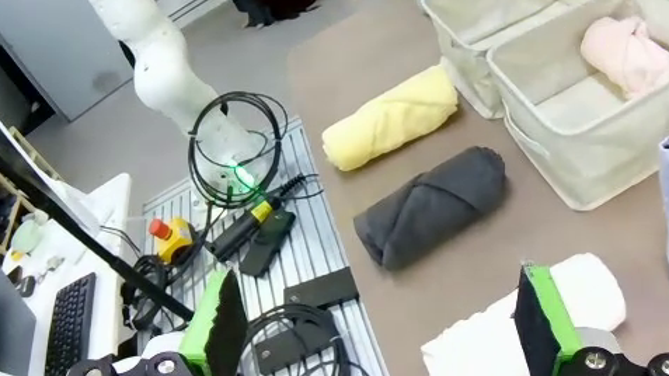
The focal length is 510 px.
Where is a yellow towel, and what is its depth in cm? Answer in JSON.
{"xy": [420, 104], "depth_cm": 77.4}
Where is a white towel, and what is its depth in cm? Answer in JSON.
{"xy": [476, 364], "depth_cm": 45.2}
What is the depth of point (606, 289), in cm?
45.4
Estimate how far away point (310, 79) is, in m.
1.083
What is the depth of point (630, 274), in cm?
51.6
